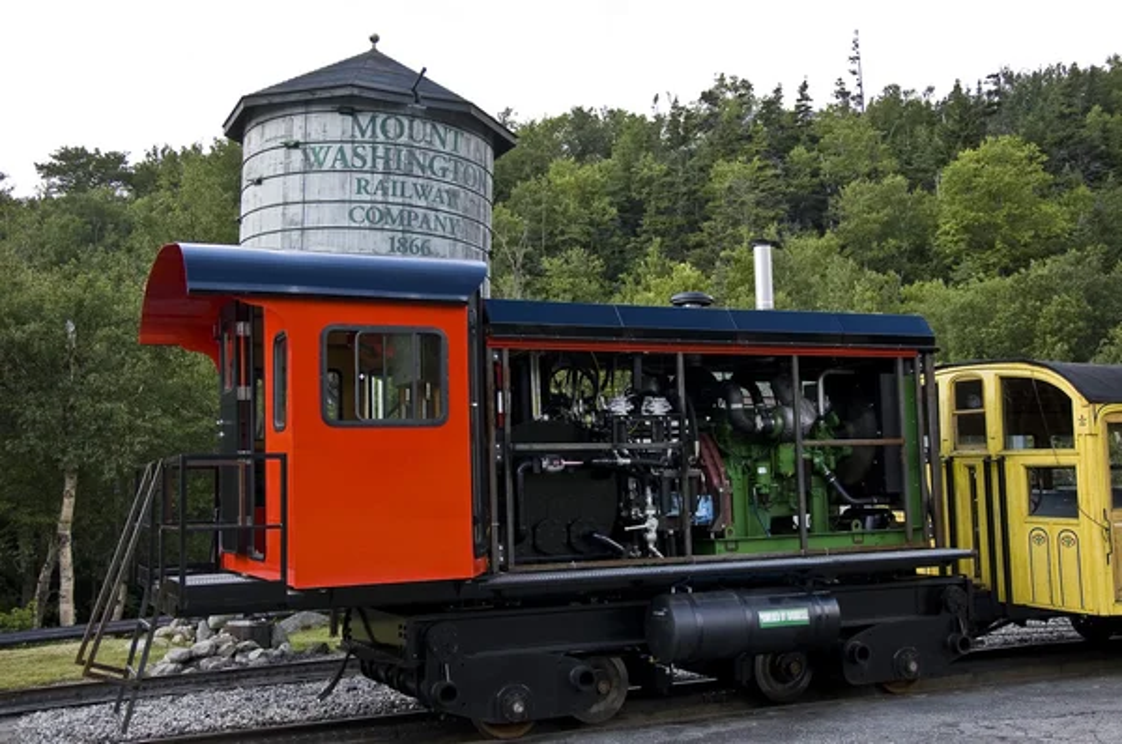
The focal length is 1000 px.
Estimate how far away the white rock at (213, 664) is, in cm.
1070.3
